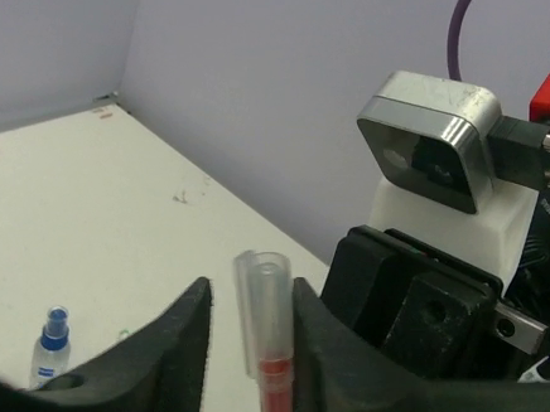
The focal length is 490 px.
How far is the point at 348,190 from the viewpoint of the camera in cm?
80.6

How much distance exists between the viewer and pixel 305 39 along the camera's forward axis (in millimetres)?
759

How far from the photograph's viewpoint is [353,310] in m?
0.173

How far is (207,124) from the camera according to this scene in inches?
35.70

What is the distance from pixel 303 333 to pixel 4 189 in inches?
27.00

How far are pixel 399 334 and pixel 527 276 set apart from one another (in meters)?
0.095

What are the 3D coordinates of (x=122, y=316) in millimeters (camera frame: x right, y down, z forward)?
(-185, 135, 591)

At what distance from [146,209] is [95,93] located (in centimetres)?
32.5

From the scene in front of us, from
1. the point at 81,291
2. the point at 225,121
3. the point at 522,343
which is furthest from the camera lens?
the point at 225,121

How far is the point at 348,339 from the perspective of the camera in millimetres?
96

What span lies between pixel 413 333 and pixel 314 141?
667mm

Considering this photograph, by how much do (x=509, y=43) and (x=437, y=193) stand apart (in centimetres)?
54.7

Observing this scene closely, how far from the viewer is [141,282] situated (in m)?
0.641

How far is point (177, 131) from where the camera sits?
95.2 centimetres

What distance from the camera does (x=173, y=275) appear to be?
0.672 meters

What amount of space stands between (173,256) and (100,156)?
0.761ft

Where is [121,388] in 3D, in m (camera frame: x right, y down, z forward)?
(-0.022, 0.027, 0.070)

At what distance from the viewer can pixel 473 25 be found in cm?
63.6

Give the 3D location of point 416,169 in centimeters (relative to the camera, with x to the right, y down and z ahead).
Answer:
(4.8, -1.2, 16.7)

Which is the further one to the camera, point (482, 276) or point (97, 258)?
point (97, 258)

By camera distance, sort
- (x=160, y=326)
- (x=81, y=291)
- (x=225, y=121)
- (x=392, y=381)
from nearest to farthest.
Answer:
(x=392, y=381) < (x=160, y=326) < (x=81, y=291) < (x=225, y=121)

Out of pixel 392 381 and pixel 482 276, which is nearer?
pixel 392 381

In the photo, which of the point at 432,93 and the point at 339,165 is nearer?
the point at 432,93
